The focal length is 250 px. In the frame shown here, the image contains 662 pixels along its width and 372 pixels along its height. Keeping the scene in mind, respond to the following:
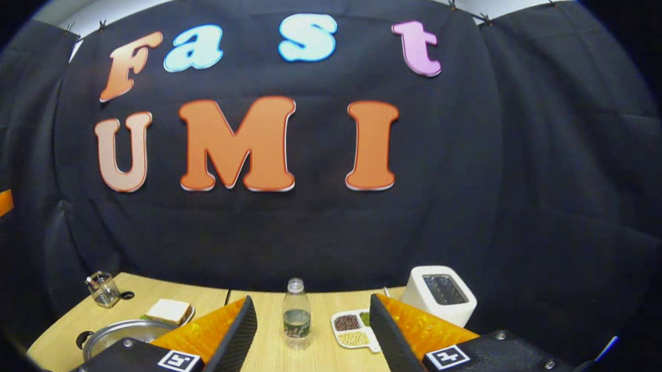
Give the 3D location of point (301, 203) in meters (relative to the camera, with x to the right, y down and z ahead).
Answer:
(-0.085, 0.059, 0.708)

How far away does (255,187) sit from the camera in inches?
26.72

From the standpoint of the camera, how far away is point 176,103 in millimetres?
618

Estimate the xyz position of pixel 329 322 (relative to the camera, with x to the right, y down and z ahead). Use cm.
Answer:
(0.4, 39.9, 53.3)

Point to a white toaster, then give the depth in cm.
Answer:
(444, 294), 42.6 cm

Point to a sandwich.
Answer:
[168, 311]

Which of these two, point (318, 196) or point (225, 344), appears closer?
point (225, 344)

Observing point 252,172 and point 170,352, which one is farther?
point 252,172

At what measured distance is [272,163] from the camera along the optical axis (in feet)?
2.22

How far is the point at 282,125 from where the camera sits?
2.186 ft

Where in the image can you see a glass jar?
(103, 288)

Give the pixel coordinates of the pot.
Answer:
[122,330]

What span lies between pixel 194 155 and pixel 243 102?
9.23 inches

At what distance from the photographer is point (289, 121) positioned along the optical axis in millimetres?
671

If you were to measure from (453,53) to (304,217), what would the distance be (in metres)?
0.90

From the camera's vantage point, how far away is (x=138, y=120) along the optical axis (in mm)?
600

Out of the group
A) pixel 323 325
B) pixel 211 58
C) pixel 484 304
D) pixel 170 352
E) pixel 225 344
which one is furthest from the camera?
pixel 484 304

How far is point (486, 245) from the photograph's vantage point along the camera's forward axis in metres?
0.84

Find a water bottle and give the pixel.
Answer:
(296, 313)

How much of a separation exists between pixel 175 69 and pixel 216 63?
0.16 metres

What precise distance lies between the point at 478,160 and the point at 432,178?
23.0 centimetres

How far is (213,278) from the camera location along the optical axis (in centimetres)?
70.1
